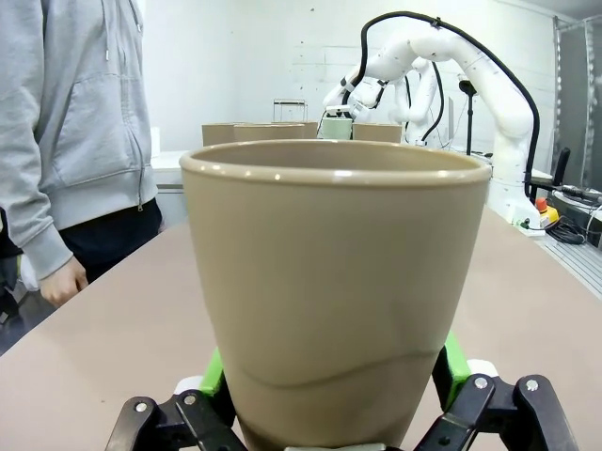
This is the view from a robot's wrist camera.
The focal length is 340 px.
### quick check: point (251, 105) or point (288, 329) closer to cam?
point (288, 329)

### What is the distance between point (251, 105) and point (401, 307), measured point to point? In meters, please. Digits only.
3.79

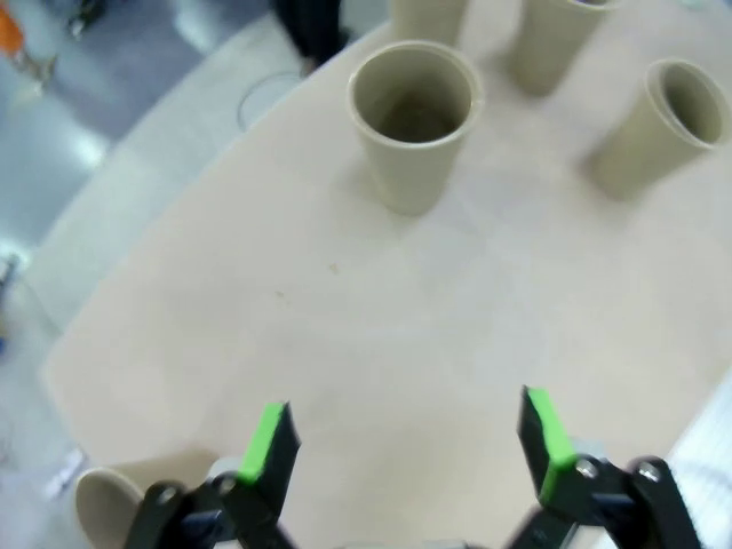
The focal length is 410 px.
### quick check: point (407, 468) or point (310, 80) closer to cam?
point (407, 468)

### What is the distance between point (270, 311) and point (310, 80), measured point to point? In meters, please. Digits only.
0.27

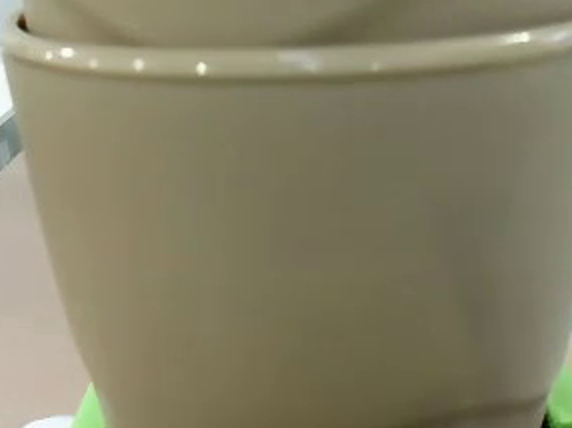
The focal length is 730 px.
### What is the distance between point (179, 425) and point (433, 319), measured point to point? In meters, please. Digits only.
0.03

